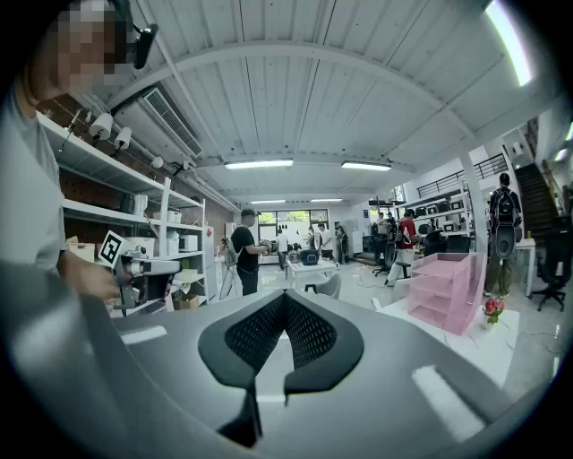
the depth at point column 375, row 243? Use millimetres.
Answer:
3156 mm.
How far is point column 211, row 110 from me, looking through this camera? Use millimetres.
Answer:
1341 mm.
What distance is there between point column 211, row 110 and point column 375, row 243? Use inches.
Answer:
168.6 in.
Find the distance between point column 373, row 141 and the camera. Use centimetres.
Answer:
206.7 cm.
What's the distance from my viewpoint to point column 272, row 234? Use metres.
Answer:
4.966 m.
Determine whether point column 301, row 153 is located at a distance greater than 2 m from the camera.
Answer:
Yes.
